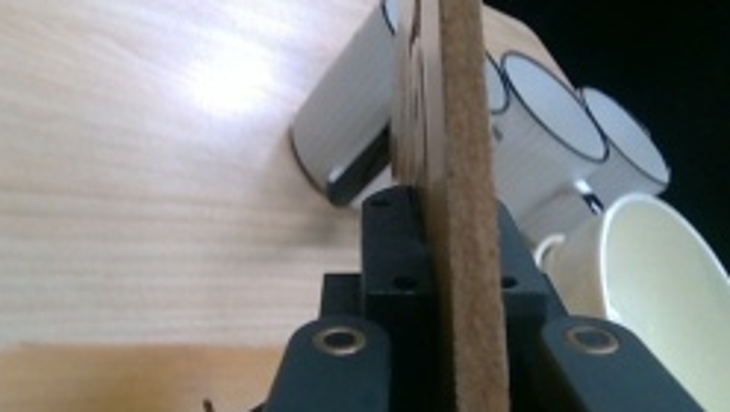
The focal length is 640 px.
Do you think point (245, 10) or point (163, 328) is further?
point (245, 10)

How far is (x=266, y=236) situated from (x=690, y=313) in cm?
19.9

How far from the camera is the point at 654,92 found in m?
1.444

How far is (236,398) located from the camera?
0.769 ft

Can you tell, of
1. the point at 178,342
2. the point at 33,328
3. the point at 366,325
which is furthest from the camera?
the point at 178,342

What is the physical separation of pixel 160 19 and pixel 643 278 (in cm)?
29.0

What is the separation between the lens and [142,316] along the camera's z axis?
0.796 feet

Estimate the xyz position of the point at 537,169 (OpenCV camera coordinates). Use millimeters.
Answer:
(96, -21, 358)

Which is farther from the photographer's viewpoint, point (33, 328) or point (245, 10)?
point (245, 10)

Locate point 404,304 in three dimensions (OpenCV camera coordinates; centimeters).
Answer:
(0.5, 1.2, 8.1)

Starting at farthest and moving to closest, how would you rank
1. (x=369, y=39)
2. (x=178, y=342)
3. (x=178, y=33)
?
(x=178, y=33) > (x=369, y=39) > (x=178, y=342)

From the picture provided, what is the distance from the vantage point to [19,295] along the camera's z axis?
0.219m

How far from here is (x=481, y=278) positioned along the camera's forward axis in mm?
69

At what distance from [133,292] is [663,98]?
142.8 cm

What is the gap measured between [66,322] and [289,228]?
0.123m

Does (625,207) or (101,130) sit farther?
(101,130)

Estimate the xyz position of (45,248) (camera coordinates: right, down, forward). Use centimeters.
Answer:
(-11.8, 1.6, 23.6)

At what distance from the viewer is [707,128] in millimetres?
1340

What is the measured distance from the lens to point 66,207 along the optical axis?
251 mm

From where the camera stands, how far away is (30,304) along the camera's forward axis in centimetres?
22.0

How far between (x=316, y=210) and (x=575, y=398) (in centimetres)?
28.3

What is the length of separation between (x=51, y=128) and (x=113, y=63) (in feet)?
0.200

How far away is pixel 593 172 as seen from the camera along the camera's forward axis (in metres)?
0.370
